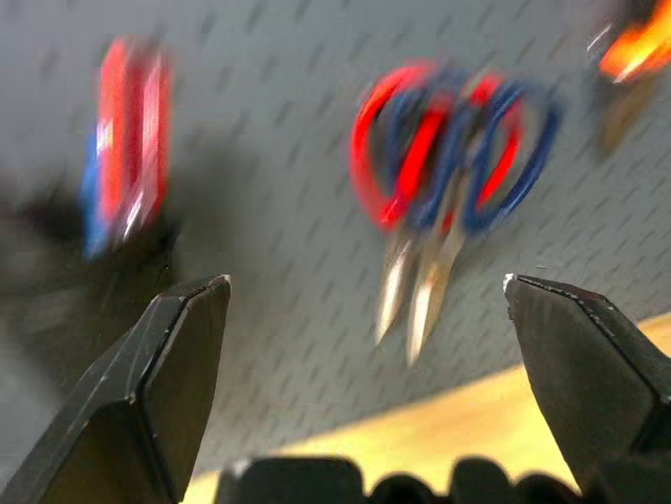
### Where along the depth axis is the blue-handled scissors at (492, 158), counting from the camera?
0.226 m.

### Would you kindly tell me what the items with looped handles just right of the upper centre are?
Scissors with red and blue handles

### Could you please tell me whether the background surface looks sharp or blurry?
Somewhat blurry

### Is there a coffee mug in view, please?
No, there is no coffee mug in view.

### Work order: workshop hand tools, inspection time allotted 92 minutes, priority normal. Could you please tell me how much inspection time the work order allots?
92 minutes

